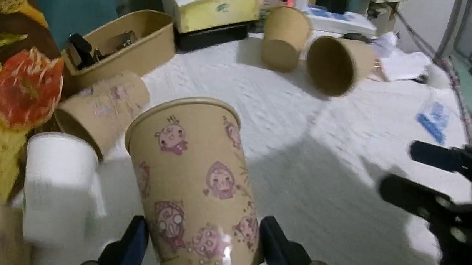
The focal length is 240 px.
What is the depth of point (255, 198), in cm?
19.3
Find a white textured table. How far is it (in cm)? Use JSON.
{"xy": [301, 136], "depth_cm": 22.3}
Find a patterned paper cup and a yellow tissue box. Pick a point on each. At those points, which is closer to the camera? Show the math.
Patterned paper cup: pixel (194, 182), depth ≈ 10.3 cm
Yellow tissue box: pixel (217, 6), depth ≈ 26.8 cm
Depths: 10.3 < 26.8
Closer to the camera: patterned paper cup
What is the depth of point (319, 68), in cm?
24.5
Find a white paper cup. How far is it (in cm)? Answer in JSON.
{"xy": [57, 182], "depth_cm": 15.7}
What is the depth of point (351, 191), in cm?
18.4
